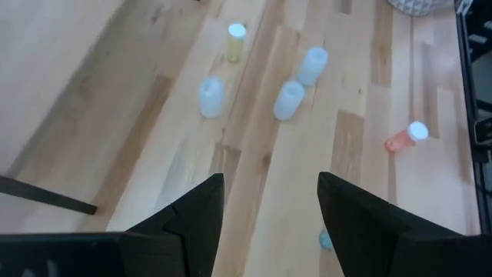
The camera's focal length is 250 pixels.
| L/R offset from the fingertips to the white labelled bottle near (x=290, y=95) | Right: 4.6cm. |
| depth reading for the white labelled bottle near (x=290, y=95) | 33.5cm. |
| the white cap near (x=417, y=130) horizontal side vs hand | Right. |
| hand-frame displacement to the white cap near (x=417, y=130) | Right: 22.1cm, then down: 4.5cm, then forward: 22.7cm. |
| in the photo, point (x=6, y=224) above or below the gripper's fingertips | Below. |
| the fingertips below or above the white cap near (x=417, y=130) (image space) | Below. |
